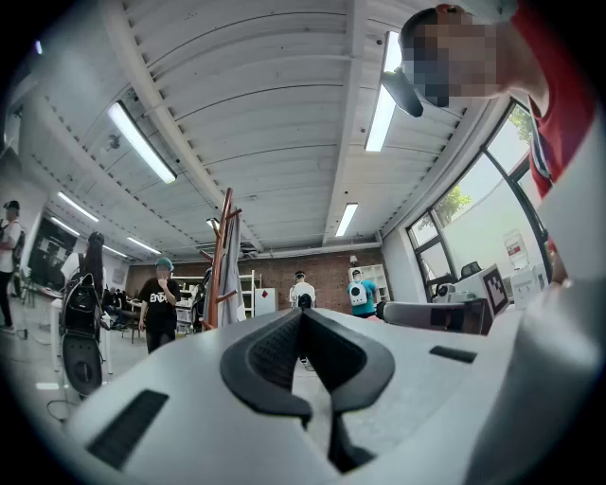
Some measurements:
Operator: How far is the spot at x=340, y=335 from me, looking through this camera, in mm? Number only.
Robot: 67
